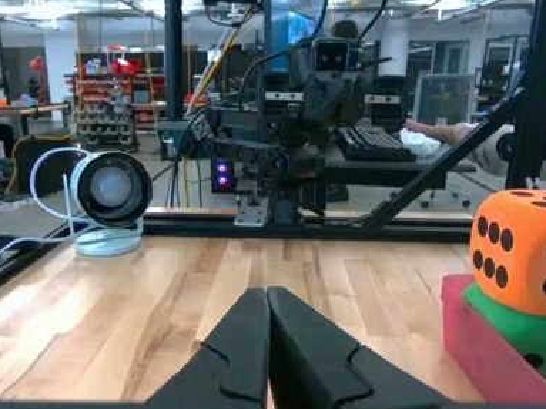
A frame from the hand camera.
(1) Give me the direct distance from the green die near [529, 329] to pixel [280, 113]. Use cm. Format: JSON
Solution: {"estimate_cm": 39.4}
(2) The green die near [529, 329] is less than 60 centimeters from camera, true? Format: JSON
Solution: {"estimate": true}
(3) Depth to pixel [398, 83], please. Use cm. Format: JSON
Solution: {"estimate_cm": 61.1}
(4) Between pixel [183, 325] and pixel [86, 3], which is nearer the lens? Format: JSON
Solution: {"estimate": "pixel [183, 325]"}
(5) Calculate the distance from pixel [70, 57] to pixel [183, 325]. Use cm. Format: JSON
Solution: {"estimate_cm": 546.1}
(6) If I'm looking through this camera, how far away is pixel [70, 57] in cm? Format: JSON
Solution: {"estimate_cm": 512.5}
